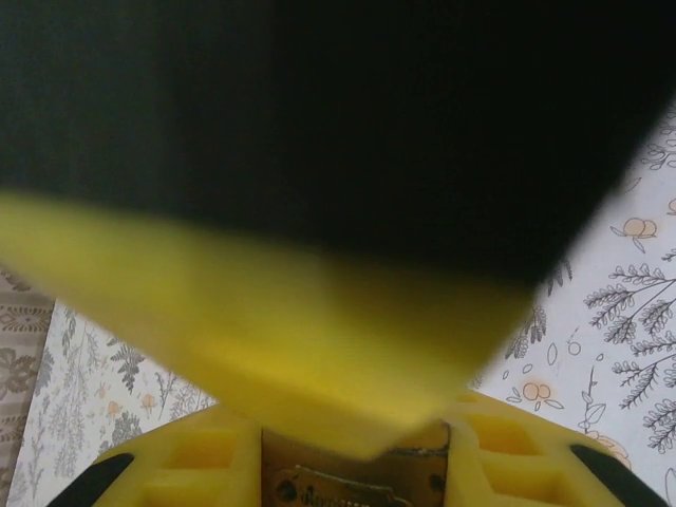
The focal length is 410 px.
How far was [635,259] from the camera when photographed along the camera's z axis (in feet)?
0.68

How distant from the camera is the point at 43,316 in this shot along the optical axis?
0.55 metres

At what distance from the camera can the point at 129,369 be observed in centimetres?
41.2

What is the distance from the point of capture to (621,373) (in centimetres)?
20.1

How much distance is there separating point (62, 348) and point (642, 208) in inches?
22.89

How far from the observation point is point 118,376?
0.42m

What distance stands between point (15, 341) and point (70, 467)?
19.5cm

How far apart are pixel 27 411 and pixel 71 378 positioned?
145 millimetres

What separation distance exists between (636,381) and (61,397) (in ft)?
1.81

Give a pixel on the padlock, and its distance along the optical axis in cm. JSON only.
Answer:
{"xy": [359, 481], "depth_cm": 6.2}

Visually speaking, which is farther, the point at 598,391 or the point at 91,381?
the point at 91,381

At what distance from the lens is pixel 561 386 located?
0.21 meters

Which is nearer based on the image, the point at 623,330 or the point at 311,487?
the point at 311,487

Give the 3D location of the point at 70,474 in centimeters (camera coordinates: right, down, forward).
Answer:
(-29.0, 23.5, 43.5)

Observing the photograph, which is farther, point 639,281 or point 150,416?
point 150,416

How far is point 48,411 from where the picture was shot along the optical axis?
1.579 feet

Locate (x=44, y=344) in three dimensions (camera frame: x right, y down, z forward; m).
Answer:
(-0.402, 0.123, 0.552)

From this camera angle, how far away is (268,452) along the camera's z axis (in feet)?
0.22
